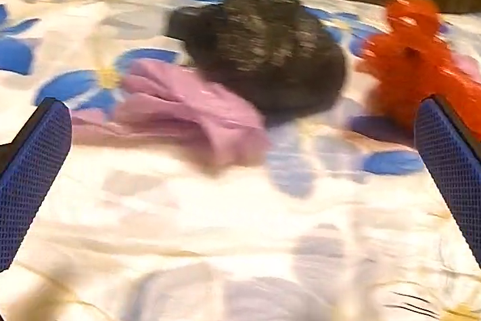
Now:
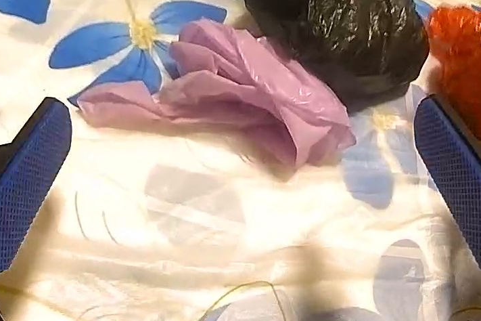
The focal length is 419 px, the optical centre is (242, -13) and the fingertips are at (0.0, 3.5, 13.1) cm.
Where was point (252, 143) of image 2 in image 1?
[189, 150]
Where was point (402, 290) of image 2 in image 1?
[320, 264]
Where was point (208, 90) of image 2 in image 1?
[145, 108]
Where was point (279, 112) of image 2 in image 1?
[199, 121]
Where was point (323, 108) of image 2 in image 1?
[232, 114]
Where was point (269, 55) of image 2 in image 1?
[193, 78]
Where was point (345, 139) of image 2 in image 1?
[259, 141]
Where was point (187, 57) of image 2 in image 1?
[130, 86]
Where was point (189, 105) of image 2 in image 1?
[134, 122]
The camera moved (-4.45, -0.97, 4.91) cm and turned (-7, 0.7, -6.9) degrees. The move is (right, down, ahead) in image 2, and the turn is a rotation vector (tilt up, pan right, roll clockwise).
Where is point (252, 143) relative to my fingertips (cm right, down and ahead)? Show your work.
Same point in image 1: (189, 150)
Lens distortion: large, but it has little effect on this depth
Corrected for the turn = (189, 150) rotated by (7, -0.7, 6.9) degrees = (170, 86)
Shift in x = 170 - 252 = -82 px
Pixels from centre = 170 - 242 = -72 px
Depth = (focal length · move right - pixels from centre · move ahead) / shift = (419 · (-4.45) - (-72) · 4.91) / (-82) = (-1864.55 - (-353.52)) / (-82) = -1511.03 / (-82) = 18.4 cm
Right of the camera ≈ 0.5 cm
Down from the camera ≈ 7.2 cm
From the fingertips = (right, down, depth) - fingertips = (0.5, 7.2, 18.4) - (0.0, 3.5, 13.1) = (0.5, 3.7, 5.3) cm
Would the fingertips close on that exact spot? no
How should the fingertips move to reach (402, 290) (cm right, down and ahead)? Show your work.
Same point in image 1: (320, 264)
Lens distortion: too large to triangulate
Depth by eye ≈ 12.4 cm
Right of the camera ≈ 6.3 cm
Down from the camera ≈ 12.0 cm
From the fingertips = (right, down, depth) - fingertips = (6.3, 12.0, 12.4) - (0.0, 3.5, 13.1) = (6.3, 8.5, -0.7) cm
Would the fingertips close on that exact spot? no
